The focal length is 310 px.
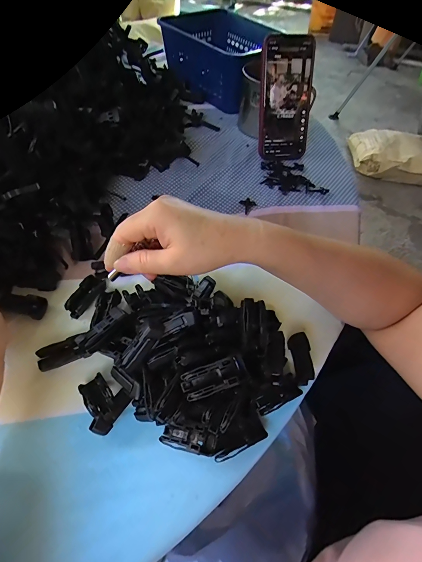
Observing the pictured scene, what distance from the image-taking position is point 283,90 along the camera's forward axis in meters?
0.465

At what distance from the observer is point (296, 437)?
0.430 meters

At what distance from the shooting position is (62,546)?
0.212 m

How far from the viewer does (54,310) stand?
0.317 meters

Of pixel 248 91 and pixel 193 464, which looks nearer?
pixel 193 464

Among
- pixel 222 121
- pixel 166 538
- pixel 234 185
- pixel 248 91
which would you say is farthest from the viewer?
pixel 222 121

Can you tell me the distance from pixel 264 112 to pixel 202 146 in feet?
0.353

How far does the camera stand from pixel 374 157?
70.01 inches

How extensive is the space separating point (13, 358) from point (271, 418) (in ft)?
0.781

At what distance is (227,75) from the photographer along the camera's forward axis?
54.0cm

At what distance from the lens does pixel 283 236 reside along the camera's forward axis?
10.15 inches

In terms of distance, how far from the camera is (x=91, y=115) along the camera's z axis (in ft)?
1.335

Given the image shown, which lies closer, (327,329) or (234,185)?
(327,329)

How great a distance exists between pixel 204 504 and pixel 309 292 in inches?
7.97

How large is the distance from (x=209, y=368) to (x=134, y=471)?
10.4cm

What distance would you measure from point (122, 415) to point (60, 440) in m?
0.051

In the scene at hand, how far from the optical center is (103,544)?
0.699 feet

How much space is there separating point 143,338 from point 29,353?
0.407ft

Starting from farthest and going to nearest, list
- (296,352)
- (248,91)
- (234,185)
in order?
(248,91)
(234,185)
(296,352)

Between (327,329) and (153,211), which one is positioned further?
(327,329)

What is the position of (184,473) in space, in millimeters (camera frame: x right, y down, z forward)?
(-21, 149, 239)

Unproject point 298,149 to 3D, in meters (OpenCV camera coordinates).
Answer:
(0.142, -0.213, 0.504)

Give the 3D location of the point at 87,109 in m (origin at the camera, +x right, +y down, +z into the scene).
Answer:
(-0.160, -0.222, 0.403)
